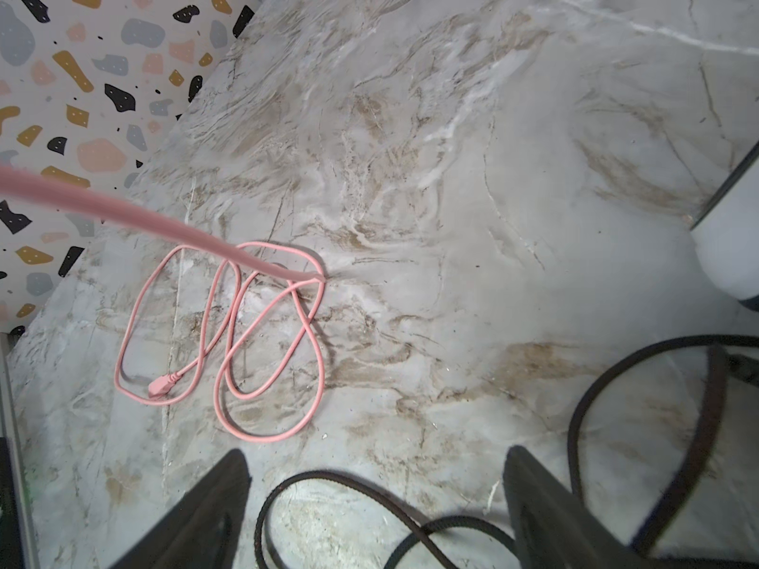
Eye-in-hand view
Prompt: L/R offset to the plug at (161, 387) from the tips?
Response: left: 0.198 meters

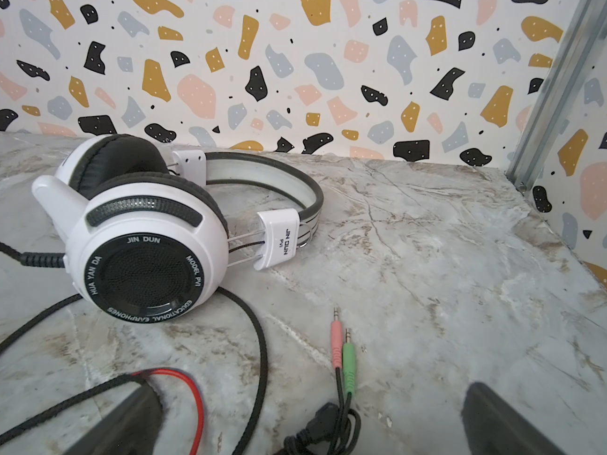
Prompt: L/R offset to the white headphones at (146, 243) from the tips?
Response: left: 0.093 meters

